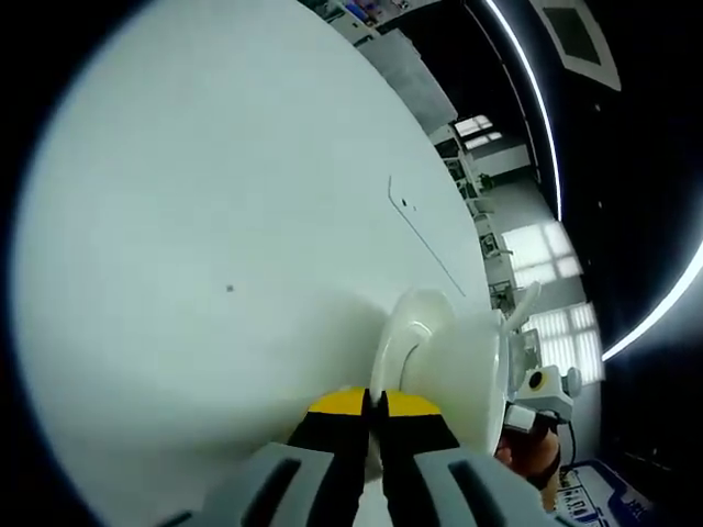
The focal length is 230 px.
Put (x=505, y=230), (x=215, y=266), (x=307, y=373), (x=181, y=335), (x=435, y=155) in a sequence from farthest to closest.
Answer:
(x=505, y=230)
(x=435, y=155)
(x=307, y=373)
(x=215, y=266)
(x=181, y=335)

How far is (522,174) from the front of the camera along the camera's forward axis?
498.3cm

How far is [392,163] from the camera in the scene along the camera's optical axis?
1.008 feet

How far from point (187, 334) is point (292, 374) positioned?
0.196ft

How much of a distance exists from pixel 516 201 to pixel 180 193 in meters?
6.743

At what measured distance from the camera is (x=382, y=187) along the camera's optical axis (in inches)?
10.06

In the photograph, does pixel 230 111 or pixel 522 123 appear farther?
pixel 522 123

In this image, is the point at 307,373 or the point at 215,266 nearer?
the point at 215,266

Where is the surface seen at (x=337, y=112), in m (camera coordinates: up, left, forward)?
(0.205, 0.037, 0.218)

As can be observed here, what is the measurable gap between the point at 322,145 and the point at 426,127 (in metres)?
0.780

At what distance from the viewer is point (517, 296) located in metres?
4.338

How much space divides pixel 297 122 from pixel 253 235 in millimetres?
124

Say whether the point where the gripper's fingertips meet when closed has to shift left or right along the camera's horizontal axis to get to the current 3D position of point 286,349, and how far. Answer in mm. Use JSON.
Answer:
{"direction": "left", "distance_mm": 41}

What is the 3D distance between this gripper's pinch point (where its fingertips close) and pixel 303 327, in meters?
0.043

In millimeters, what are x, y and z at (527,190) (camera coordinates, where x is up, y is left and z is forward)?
(2567, -4312, 4826)

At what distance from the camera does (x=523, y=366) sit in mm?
1504

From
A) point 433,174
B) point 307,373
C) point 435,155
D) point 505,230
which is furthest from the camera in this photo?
point 505,230

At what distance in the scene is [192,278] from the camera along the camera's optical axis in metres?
0.081

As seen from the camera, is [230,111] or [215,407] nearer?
[215,407]

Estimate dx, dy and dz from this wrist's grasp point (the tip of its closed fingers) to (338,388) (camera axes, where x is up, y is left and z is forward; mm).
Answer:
(-15, 17, 12)

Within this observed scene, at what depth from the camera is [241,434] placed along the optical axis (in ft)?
0.259

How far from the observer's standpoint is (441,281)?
0.342 m

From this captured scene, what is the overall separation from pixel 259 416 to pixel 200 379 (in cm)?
3.5

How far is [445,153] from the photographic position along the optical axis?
4.424 m

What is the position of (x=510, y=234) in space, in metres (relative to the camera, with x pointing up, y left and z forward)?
(1.265, -3.533, 4.934)

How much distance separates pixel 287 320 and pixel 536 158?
258.75 inches

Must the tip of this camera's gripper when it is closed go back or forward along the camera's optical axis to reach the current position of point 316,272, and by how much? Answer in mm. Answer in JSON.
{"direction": "forward", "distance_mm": 21}
